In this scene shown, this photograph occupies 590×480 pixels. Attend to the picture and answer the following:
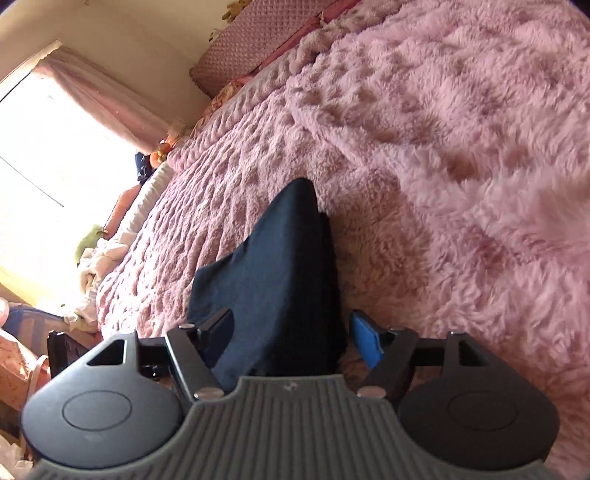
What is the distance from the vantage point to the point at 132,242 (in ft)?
4.711

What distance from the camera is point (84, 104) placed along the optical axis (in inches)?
55.28

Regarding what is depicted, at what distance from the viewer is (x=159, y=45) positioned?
5.874 ft

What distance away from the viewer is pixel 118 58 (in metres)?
1.499

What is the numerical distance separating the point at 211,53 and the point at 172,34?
0.545m

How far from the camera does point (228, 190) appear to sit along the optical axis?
55.8cm

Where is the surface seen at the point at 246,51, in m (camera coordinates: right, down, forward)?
(-0.329, -1.491, 1.688)

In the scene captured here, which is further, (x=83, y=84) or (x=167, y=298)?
(x=83, y=84)

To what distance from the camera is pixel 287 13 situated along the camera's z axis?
54.02 inches

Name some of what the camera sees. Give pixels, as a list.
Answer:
- pants (284, 270)
- bright window (55, 140)
- blanket (443, 148)

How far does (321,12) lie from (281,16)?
12.15 inches

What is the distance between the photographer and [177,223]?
763 mm

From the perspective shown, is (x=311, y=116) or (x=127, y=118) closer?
(x=311, y=116)

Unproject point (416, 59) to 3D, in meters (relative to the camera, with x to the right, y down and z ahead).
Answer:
(0.154, -0.230, 0.253)

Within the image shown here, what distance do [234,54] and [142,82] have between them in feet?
2.484

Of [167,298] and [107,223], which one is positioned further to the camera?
[107,223]

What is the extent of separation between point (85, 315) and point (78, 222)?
117.0 cm

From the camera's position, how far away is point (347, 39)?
1.732 feet
